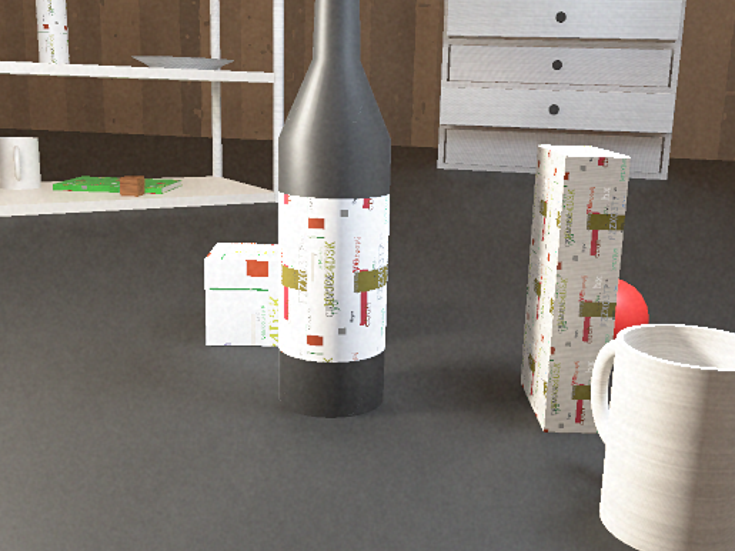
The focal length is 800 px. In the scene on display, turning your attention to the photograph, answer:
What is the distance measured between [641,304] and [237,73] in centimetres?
103.5

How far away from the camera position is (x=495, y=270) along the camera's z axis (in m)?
1.023

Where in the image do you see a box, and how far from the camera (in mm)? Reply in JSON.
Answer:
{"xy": [571, 280], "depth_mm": 509}

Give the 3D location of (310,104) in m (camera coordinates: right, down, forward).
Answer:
(-0.037, -0.109, 0.516)

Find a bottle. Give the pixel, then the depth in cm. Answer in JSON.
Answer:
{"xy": [333, 217], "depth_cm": 51.8}

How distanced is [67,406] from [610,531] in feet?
1.200

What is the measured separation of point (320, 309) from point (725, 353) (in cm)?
24.8

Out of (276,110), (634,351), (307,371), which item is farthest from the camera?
(276,110)

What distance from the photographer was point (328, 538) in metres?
0.401

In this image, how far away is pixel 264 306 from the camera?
689 mm

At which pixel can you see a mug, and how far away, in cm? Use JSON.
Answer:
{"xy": [682, 438], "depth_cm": 37.4}

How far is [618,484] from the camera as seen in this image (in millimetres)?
403

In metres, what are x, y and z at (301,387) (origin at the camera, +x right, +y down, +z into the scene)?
(-0.045, 0.076, 0.550)

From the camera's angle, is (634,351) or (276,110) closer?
(634,351)

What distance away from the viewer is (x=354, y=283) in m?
0.531

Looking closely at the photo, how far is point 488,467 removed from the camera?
48.1 cm

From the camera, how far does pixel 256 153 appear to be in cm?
274.3

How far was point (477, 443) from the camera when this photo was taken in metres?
0.514

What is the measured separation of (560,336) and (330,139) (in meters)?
0.194
